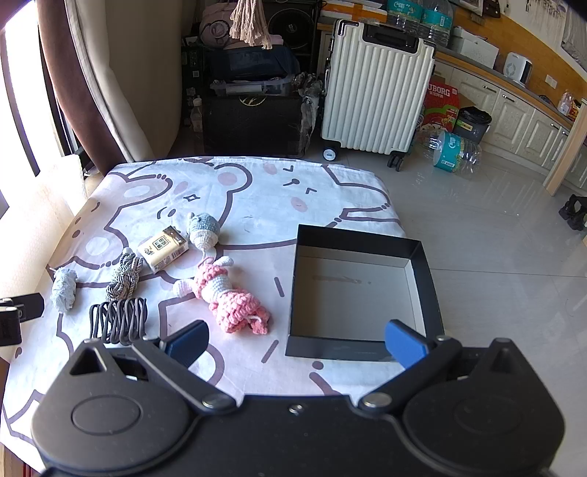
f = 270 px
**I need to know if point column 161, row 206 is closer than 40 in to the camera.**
yep

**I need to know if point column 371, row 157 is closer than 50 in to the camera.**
yep

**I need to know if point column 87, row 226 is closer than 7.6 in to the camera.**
nope

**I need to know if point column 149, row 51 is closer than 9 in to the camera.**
nope

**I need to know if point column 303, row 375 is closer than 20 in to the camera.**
yep

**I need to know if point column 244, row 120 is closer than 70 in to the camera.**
yep

